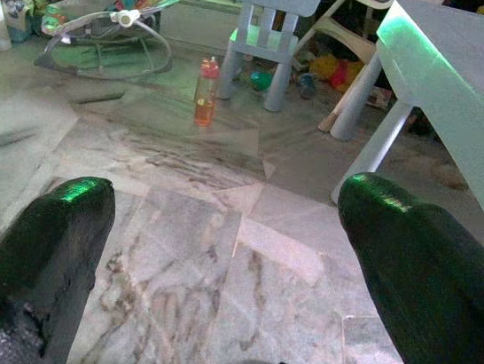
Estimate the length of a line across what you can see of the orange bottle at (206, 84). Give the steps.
True size ≈ 27.2 cm
Opposite edges: (201, 125), (210, 59)
Apparent size = sqrt((210 - 201)^2 + (125 - 59)^2) = 67 px
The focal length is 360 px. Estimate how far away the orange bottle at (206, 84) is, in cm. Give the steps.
Distance from the camera = focal length * true size / apparent size = 360 * 27.2 / 67 = 146.1 cm
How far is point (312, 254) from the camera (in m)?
1.072
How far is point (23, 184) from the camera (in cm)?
110.4
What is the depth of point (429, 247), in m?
0.069
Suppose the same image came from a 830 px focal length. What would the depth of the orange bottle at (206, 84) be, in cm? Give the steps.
Distance from the camera = focal length * true size / apparent size = 830 * 27.2 / 67 = 337.0 cm
